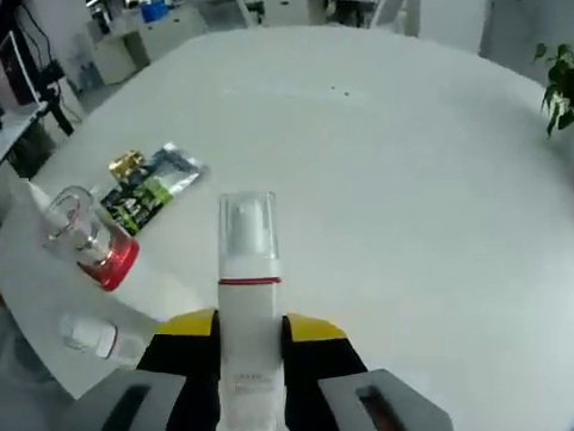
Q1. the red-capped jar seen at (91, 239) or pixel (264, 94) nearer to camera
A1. The red-capped jar seen at (91, 239).

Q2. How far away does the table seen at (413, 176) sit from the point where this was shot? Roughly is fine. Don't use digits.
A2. Thirty centimetres.

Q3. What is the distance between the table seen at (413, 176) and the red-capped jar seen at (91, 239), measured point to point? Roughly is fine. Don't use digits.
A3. Thirty-four centimetres.

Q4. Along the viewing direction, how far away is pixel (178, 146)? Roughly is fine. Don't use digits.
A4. Thirty-eight centimetres.

